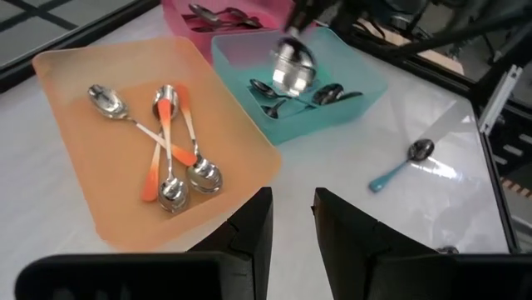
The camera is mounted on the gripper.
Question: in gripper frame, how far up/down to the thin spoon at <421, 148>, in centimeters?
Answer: Down: 9.3 cm.

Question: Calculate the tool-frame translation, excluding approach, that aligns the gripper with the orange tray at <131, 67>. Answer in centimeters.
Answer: Left: 19.9 cm; up: 4.0 cm.

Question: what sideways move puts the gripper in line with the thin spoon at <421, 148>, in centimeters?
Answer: Right: 24.7 cm.

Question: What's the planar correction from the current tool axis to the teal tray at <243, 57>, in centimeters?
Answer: Left: 5.4 cm; up: 5.0 cm.

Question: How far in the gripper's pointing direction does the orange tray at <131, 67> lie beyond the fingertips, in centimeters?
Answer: About 28.7 cm.

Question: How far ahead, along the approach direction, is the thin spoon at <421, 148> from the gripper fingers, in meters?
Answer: About 0.332 m.

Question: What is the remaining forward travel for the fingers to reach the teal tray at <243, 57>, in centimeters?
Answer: About 37.8 cm.

